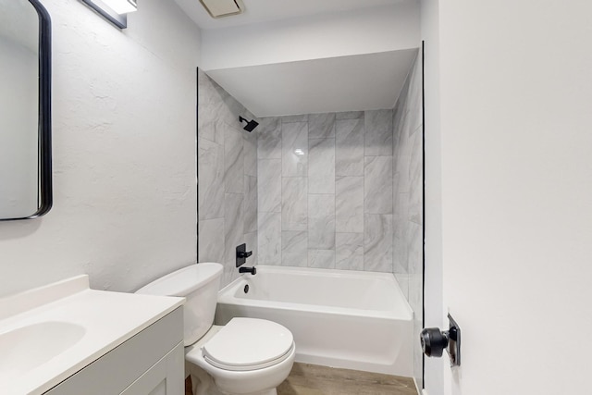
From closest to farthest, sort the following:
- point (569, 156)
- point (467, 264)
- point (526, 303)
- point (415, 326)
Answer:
point (569, 156) → point (526, 303) → point (467, 264) → point (415, 326)

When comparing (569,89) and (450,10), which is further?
(450,10)

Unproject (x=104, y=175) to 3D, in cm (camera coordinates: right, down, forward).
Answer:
(-84, -10, 113)

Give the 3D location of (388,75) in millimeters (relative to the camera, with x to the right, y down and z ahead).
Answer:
(670, -889, 1869)

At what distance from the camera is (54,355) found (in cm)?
75

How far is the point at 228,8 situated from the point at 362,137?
63.8 inches

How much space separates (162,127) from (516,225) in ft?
5.36

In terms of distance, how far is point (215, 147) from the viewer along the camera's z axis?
6.61 ft

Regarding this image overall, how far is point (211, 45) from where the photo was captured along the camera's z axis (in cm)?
182

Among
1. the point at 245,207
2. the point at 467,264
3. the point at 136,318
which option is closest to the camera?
the point at 467,264

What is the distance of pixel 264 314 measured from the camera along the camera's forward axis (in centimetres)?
185

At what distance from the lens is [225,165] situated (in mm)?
2172

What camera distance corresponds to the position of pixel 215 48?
1.81 m

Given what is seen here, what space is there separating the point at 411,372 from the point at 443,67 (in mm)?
1869

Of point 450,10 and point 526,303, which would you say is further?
point 450,10

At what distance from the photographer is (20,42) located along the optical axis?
2.77 feet

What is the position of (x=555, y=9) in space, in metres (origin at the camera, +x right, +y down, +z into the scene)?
(0.24, -0.17, 0.24)

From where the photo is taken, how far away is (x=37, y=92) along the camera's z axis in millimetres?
887

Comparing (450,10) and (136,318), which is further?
(136,318)

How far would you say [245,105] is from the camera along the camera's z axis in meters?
2.52

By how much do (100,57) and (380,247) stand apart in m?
2.50

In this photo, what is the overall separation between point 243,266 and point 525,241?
2.35m

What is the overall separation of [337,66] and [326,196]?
4.36 ft
